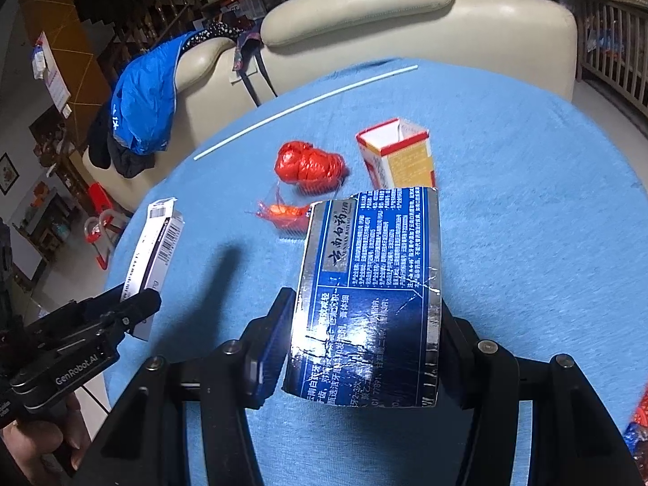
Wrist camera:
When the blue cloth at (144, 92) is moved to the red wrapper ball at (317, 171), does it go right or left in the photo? right
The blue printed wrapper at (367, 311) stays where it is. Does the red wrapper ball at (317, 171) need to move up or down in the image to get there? down
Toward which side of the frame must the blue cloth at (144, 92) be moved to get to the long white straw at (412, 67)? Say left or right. right
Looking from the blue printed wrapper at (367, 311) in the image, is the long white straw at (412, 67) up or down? up
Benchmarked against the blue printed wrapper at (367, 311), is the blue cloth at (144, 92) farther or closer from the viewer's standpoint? farther
